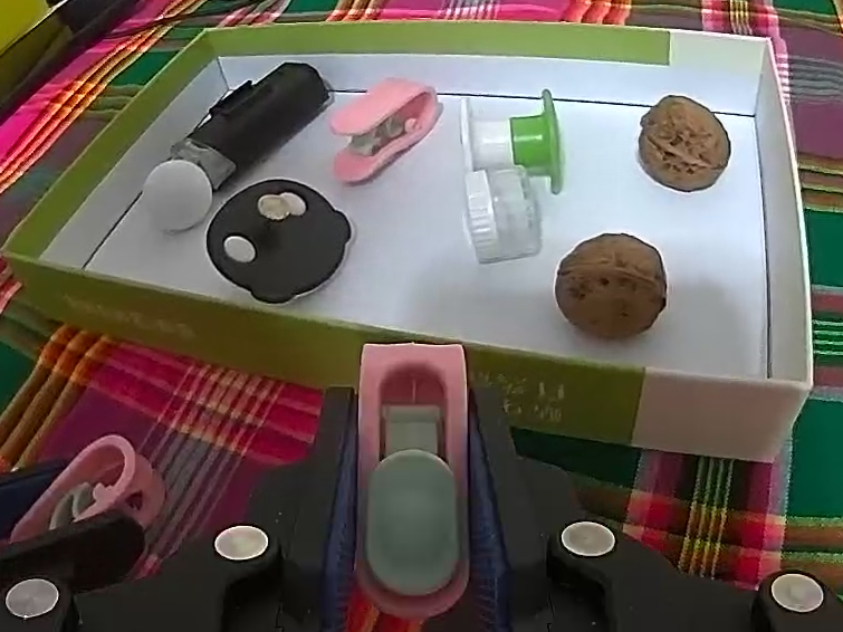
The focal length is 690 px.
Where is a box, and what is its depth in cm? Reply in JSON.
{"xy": [405, 250], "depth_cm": 22.3}
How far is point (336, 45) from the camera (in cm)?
28.1
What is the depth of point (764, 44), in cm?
21.5
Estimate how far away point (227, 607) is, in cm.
6.9
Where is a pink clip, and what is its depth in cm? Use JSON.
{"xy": [399, 109], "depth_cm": 25.3}
